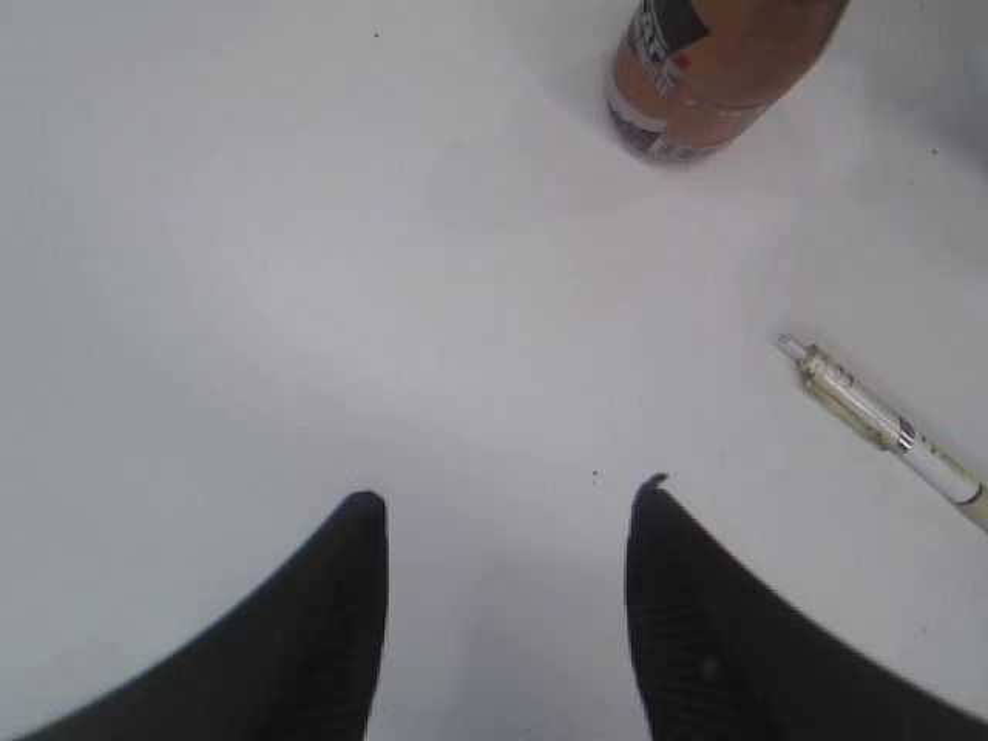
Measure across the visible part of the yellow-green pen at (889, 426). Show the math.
Real size: about 1.6 cm
Endpoints: (874, 446), (899, 414)
Size in the image = sqrt((899 - 874)^2 + (446 - 414)^2) = 41 px
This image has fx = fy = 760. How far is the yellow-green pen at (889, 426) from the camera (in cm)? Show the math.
Distance = focal length * real size / size in the image = 760 * 1.6 / 41 = 29.7 cm
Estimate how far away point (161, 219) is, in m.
0.28
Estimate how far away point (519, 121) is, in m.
0.30
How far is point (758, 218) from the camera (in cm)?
30.6
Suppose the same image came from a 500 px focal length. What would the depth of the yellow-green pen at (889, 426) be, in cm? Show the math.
Distance = focal length * real size / size in the image = 500 * 1.6 / 41 = 19.5 cm
